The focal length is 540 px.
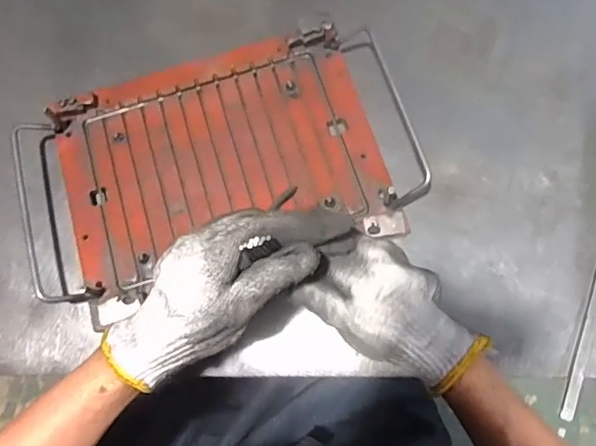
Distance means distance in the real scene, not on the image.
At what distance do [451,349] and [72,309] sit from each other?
348mm

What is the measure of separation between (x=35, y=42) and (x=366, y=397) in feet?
1.79

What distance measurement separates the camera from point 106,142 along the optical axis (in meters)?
0.55

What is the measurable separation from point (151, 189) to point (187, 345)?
233 mm

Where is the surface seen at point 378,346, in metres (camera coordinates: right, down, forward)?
(0.055, 0.084, 0.371)

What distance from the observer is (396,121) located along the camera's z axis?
53.4cm

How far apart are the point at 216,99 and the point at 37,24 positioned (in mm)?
234

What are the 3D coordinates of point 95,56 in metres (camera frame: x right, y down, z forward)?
(-0.230, -0.189, 0.616)

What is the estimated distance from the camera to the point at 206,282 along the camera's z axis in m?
0.33

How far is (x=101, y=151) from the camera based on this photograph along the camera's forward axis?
547mm

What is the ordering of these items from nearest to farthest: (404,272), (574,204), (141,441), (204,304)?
1. (204,304)
2. (404,272)
3. (574,204)
4. (141,441)

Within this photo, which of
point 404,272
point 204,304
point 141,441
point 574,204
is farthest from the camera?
point 141,441

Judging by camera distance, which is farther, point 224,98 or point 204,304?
point 224,98

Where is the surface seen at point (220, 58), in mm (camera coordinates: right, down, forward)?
(-82, -174, 574)

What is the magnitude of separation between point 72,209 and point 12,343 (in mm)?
137

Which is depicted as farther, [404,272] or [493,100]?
[493,100]

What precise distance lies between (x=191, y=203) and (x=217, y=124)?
8.7cm

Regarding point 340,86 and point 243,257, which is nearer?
point 243,257

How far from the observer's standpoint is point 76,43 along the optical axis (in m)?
0.61

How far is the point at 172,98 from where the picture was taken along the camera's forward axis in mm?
559

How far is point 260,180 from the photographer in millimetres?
529

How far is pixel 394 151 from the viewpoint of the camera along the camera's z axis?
529 millimetres

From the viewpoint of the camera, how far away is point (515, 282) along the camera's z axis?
49.7 cm
